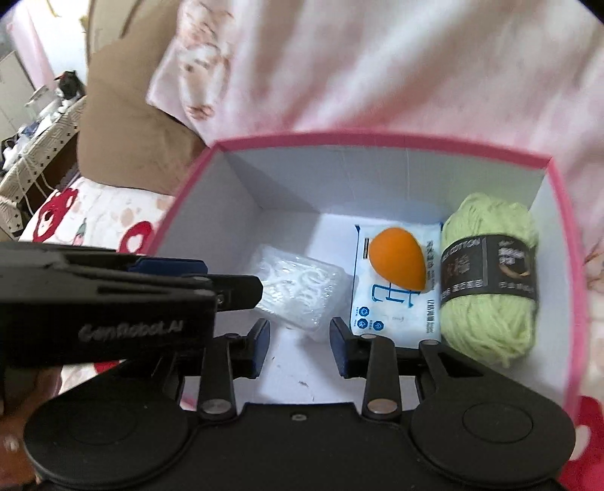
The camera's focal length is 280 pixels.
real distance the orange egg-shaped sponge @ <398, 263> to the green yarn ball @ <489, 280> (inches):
2.7
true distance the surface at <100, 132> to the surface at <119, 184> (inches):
5.1
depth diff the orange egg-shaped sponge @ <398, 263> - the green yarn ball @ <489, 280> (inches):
2.1
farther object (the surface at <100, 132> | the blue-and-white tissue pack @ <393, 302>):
surface at <100, 132>
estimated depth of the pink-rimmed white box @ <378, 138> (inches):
7.1
